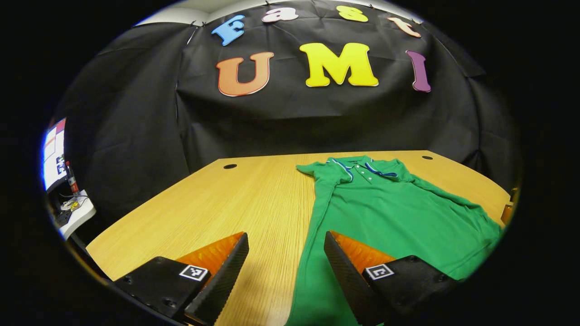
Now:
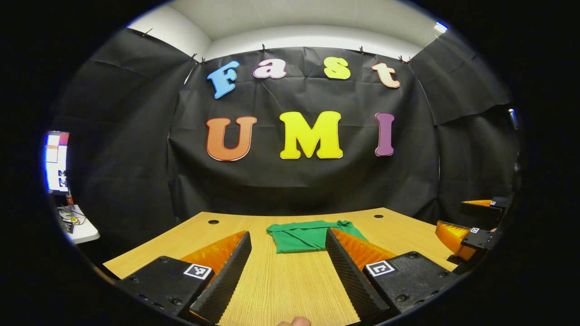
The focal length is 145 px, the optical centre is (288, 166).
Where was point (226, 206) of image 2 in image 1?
[245, 148]
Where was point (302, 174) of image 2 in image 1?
[334, 102]
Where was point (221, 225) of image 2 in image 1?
[239, 169]
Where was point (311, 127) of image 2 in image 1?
[337, 55]
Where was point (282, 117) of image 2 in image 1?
[302, 48]
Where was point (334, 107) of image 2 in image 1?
[359, 40]
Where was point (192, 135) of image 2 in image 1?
[201, 80]
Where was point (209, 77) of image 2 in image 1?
[214, 32]
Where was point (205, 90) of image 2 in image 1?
[211, 42]
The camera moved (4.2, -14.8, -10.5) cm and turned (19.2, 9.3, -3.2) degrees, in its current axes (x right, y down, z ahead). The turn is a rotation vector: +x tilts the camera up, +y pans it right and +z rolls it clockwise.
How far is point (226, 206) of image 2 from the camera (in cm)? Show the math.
Match in image 1: (245, 148)
Lens distortion: too large to triangulate
Estimated depth ≈ 77.3 cm
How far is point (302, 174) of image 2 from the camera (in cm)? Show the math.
Match in image 1: (334, 102)
Lens distortion: too large to triangulate
Estimated depth ≈ 77.0 cm
